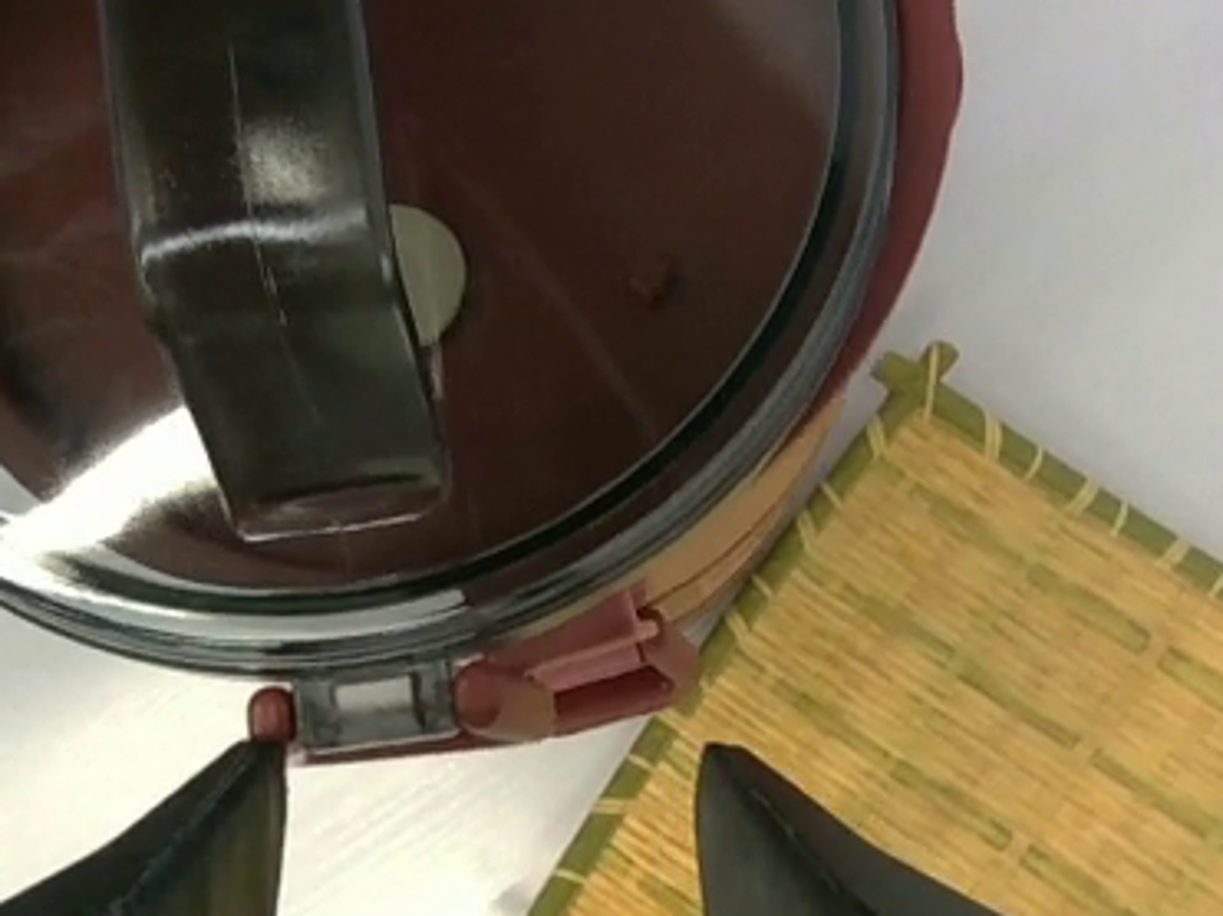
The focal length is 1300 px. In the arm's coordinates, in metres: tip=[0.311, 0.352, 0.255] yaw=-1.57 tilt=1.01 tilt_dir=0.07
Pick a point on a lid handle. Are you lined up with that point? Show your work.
Lid handle: pixel (242, 113)
Going straight down, the gripper lands at: (590, 772)
Gap right in the picture ≈ -0.015 m
Gap up in the picture ≈ 0.057 m
Picture right, in the arm's axes = (cos(yaw), sin(yaw)) = (cos(-1.57), sin(-1.57)) = (0.001, -1.000)
Picture up, in the arm's axes = (-sin(yaw), cos(yaw)) = (1.000, 0.001)
Move = gap right × picture right + gap up × picture up = -0.015 × (0.001, -1.000) + 0.057 × (1.000, 0.001) = (0.057, 0.015) m
New position = tip + move = (0.311, 0.352) + (0.057, 0.015) = (0.368, 0.367) m
Length of the move = √(0.057² + 0.015²) = 0.059 m
Lined up (within 0.02 m)? 0.059 ≥ 0.02, so no
